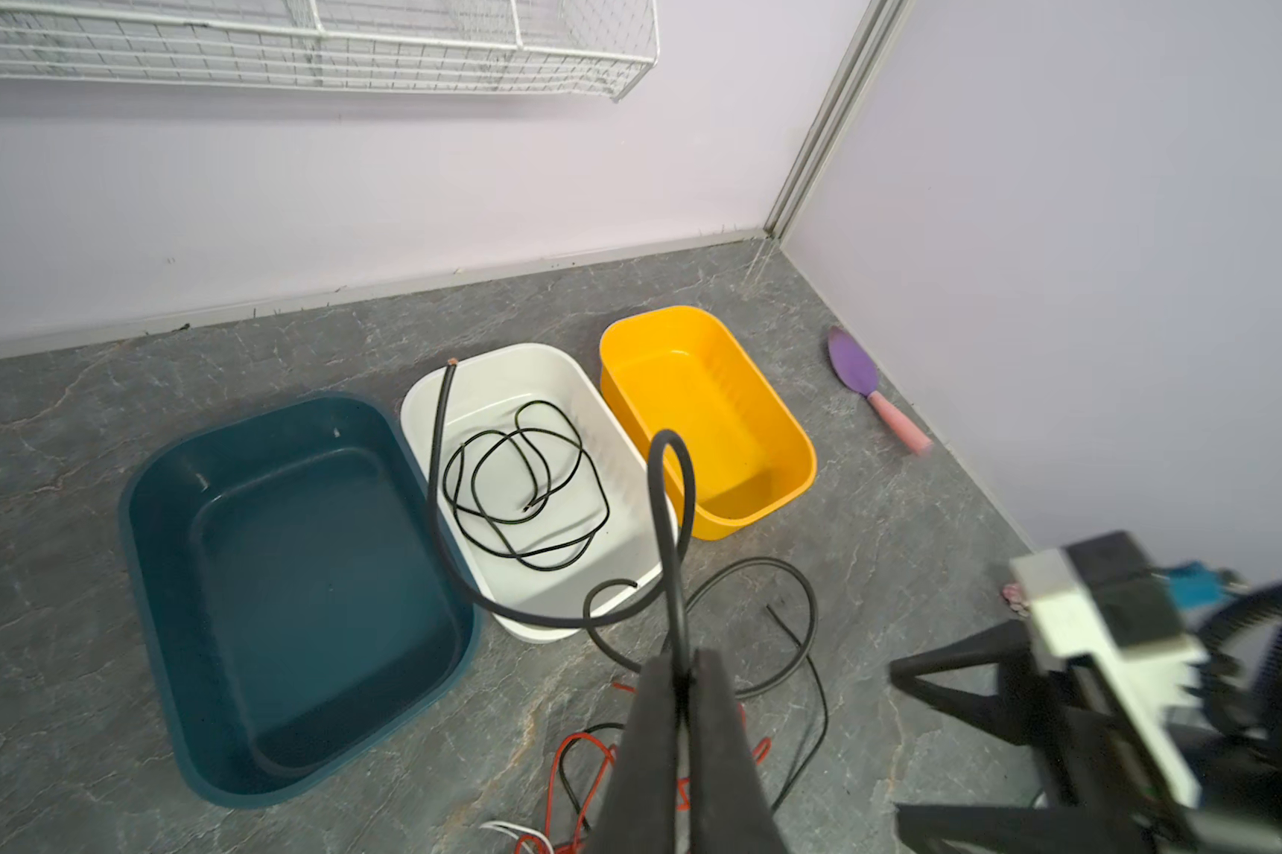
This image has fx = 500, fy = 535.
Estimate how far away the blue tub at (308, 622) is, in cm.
33.7
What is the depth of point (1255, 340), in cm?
47.4
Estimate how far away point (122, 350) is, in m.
0.442
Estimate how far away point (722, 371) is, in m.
0.602
